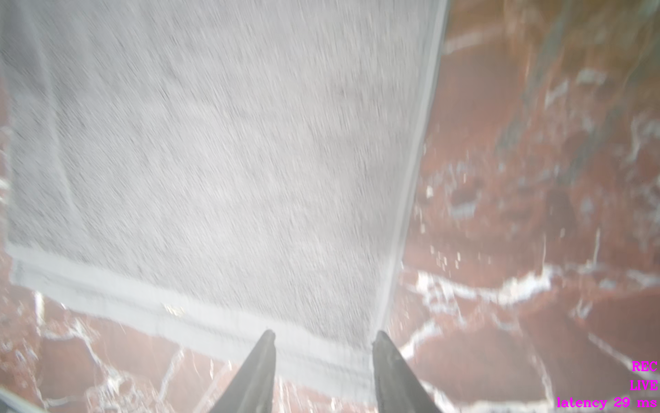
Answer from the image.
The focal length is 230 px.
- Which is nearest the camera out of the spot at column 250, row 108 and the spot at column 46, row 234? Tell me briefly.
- The spot at column 250, row 108, it seems.
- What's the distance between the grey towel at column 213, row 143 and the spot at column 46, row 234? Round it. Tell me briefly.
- About 8 inches.
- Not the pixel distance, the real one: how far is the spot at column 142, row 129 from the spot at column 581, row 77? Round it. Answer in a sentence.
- It's about 12 inches.
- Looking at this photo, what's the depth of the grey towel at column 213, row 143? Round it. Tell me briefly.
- 7 inches, roughly.
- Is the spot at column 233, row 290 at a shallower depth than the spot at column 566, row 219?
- no
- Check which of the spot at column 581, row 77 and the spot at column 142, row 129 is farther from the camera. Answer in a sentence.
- It would be the spot at column 142, row 129.
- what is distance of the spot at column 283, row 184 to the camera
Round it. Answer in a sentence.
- The depth is 7 inches.
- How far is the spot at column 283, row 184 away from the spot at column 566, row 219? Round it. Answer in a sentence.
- I'd say 7 inches.
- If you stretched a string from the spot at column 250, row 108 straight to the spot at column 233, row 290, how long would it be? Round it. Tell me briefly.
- Close to 5 inches.
